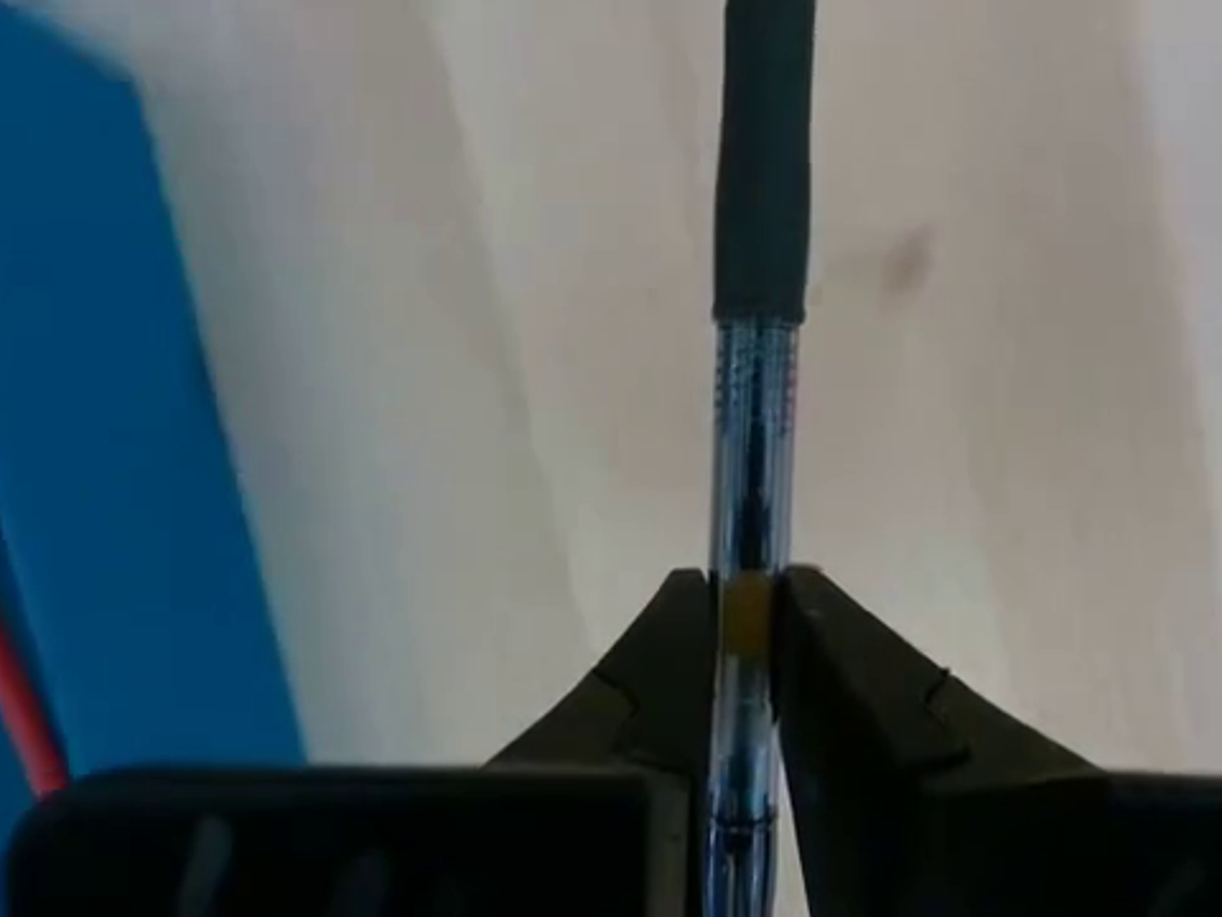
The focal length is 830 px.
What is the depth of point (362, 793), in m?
0.035
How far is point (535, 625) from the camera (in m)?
0.203
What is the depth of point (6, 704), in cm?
21.2
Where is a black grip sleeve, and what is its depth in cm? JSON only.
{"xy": [765, 169], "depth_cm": 9.8}
